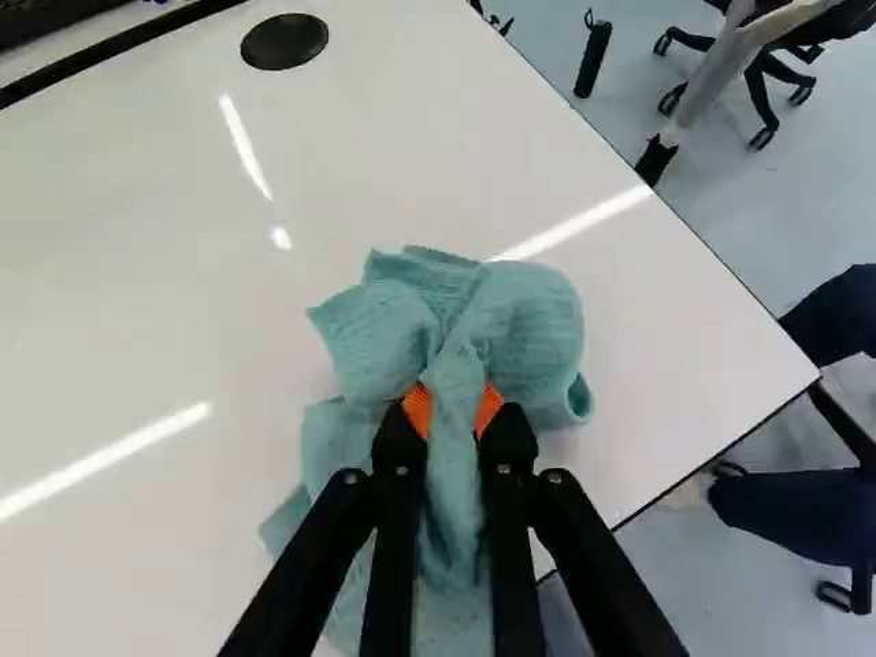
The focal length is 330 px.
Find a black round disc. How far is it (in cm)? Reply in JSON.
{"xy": [284, 41], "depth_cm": 32.2}
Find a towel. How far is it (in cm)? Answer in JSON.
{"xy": [440, 320], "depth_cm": 15.2}
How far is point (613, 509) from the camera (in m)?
0.187
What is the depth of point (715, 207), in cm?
122.7
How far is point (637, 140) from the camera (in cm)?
133.8
